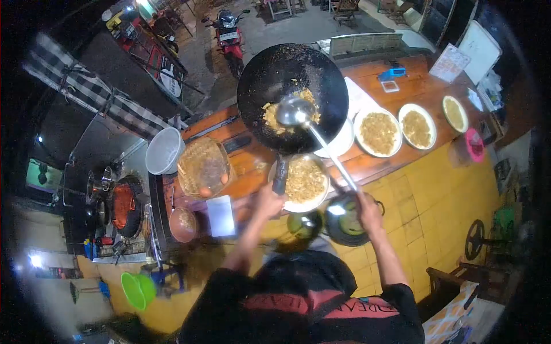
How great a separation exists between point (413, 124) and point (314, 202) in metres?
0.563

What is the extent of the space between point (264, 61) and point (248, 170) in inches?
16.05

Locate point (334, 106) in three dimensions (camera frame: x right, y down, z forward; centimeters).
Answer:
(21.3, -21.6, 54.7)

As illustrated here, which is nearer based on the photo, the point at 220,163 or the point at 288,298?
the point at 288,298

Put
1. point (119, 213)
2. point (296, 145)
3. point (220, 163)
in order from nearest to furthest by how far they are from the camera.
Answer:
point (296, 145) → point (220, 163) → point (119, 213)

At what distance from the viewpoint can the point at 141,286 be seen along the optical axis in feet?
2.588

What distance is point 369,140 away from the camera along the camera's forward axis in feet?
1.970

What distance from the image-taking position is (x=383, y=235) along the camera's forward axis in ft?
1.328

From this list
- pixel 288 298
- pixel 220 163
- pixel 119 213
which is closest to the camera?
pixel 288 298

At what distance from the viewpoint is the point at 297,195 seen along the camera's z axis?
610 millimetres

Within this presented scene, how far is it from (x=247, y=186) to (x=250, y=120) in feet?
0.874

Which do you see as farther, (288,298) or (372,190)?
(372,190)

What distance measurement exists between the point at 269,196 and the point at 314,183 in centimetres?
20.8

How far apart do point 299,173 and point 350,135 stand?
24.8cm

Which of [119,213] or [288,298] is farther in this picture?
[119,213]

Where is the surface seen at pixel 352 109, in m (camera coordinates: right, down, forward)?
(0.338, -0.254, 0.653)

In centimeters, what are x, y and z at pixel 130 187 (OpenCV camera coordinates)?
(-99.2, 12.7, 94.3)

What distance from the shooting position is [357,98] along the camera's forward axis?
668 millimetres

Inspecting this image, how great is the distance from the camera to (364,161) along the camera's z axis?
606mm

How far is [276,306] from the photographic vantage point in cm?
22.2

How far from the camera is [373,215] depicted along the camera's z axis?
0.443 metres

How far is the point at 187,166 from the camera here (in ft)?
2.332

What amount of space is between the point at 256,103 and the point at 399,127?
587 mm
